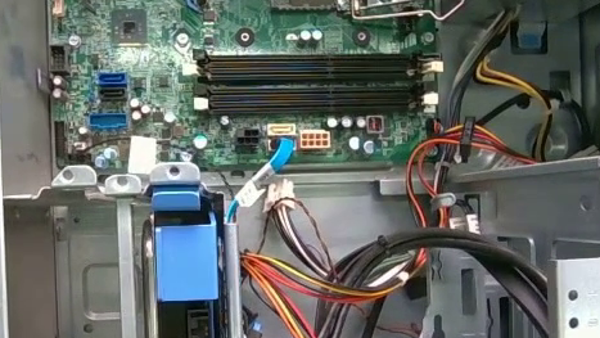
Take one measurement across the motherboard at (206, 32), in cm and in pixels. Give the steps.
Physical size: about 25.0 cm
Opposite edges: (50, 35), (435, 30)
Size in pixels = sqrt((435 - 50)^2 + (35 - 30)^2) = 385 px
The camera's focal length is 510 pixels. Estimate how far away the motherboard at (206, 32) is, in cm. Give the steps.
Depth = focal length * physical size / size in pixels = 510 * 25.0 / 385 = 33.1 cm
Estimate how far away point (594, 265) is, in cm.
18.5
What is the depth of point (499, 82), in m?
0.294
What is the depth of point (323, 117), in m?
0.327
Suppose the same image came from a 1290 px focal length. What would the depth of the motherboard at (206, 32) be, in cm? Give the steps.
Depth = focal length * physical size / size in pixels = 1290 * 25.0 / 385 = 83.8 cm
